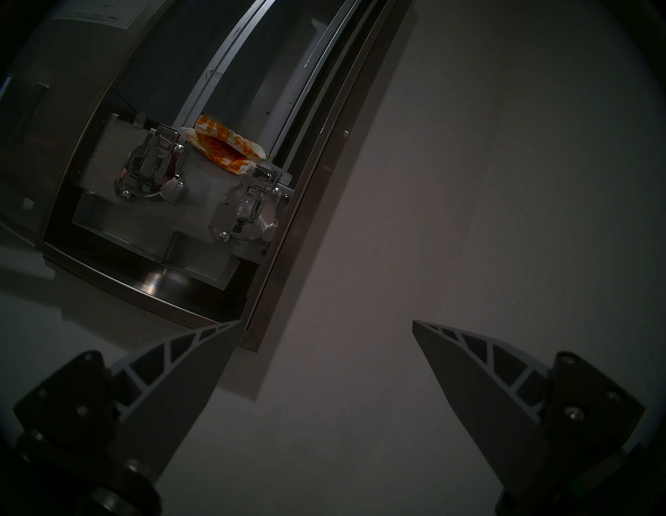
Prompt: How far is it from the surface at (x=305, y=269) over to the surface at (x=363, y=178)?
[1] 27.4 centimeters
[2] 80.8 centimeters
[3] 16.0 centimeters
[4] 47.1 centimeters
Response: 3

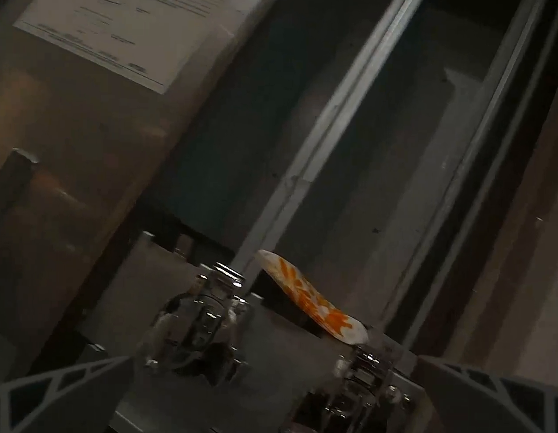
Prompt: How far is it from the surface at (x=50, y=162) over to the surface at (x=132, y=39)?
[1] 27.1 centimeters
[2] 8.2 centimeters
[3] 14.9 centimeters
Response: 3

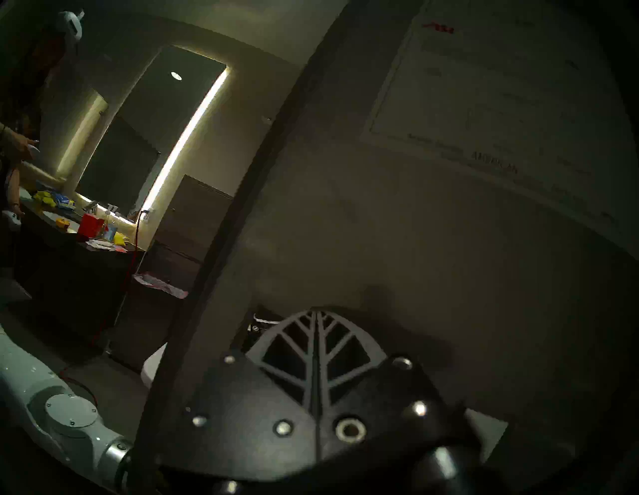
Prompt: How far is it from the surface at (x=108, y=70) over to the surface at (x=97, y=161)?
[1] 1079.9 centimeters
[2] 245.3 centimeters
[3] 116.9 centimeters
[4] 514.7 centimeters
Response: 3

